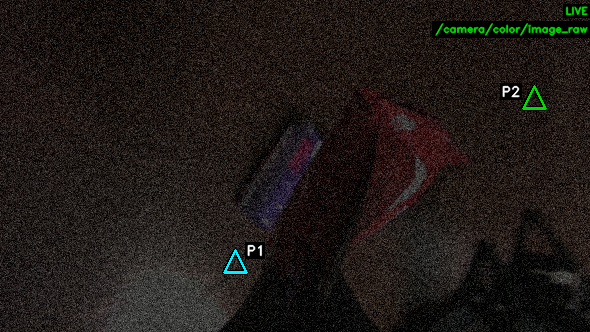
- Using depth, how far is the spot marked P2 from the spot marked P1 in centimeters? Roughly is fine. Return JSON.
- {"answer_cm": 76}
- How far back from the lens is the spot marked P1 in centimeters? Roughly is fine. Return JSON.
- {"answer_cm": 35}
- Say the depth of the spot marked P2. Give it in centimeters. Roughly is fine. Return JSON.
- {"answer_cm": 69}
